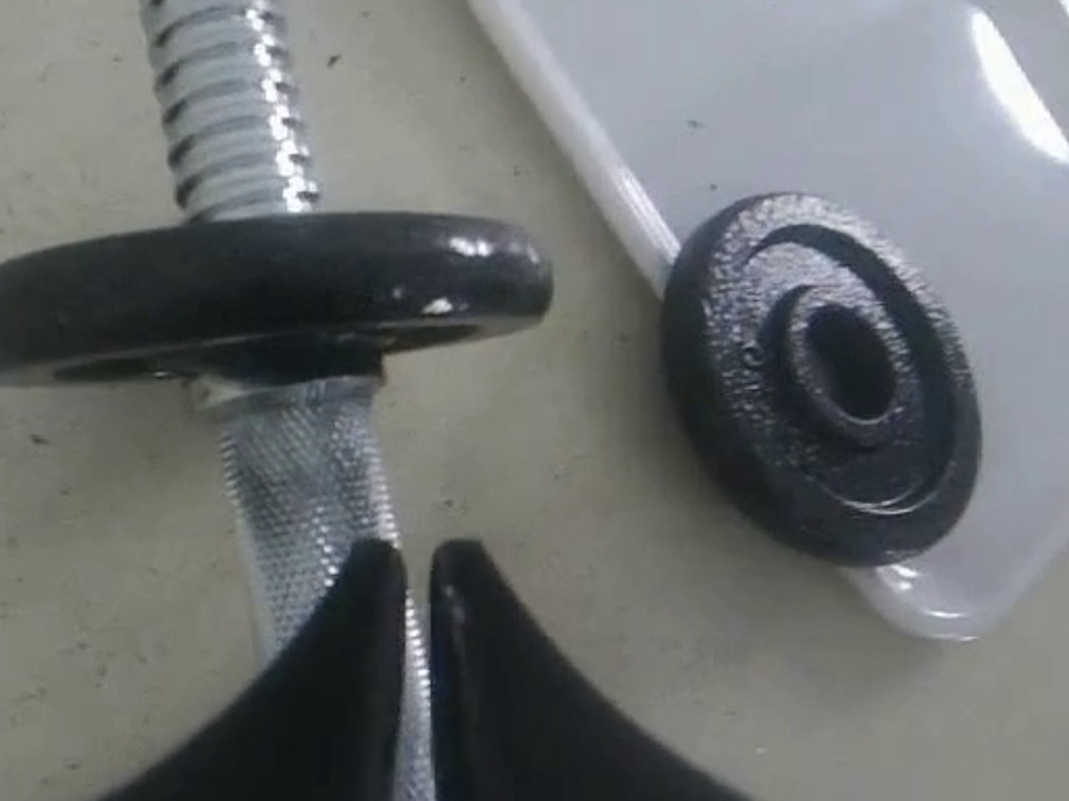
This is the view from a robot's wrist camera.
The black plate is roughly 9.1 centimetres across.
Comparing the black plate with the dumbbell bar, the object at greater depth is the black plate.
